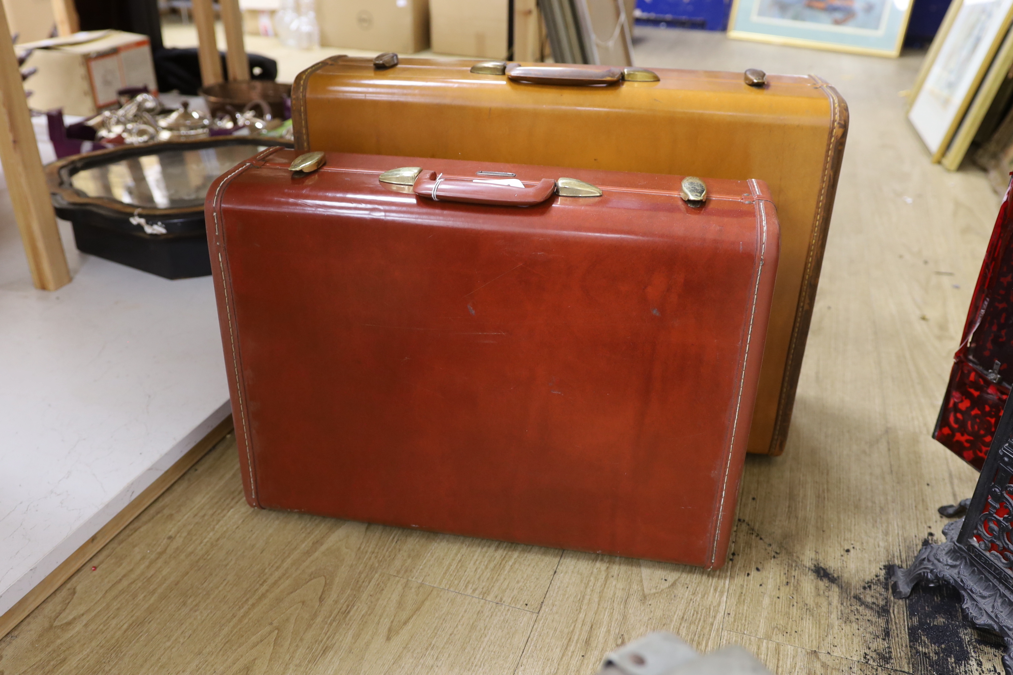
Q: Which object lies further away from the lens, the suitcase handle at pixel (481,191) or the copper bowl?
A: The copper bowl.
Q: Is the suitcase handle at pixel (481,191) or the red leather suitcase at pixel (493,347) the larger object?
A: The red leather suitcase.
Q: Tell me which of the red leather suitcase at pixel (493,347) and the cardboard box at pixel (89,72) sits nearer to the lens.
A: The red leather suitcase.
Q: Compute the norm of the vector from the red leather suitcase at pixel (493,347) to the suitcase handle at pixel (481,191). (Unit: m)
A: 0.16 meters.
